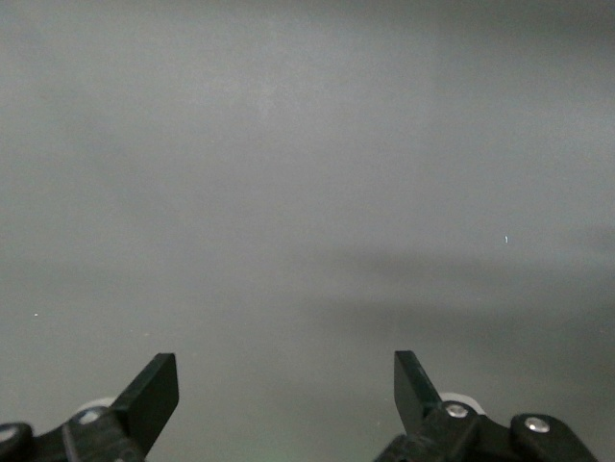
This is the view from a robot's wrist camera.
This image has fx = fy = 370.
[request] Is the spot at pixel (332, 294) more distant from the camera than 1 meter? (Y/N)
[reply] N
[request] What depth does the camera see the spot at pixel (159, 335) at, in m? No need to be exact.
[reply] About 0.58 meters from the camera.
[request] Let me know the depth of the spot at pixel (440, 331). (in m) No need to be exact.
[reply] Close to 0.53 meters.
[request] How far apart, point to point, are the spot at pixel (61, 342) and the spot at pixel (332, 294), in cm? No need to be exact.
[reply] Looks like 45 centimeters.
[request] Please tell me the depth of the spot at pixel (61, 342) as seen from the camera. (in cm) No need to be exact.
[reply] That's 60 centimeters.
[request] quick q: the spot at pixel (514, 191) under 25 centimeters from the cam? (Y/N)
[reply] N
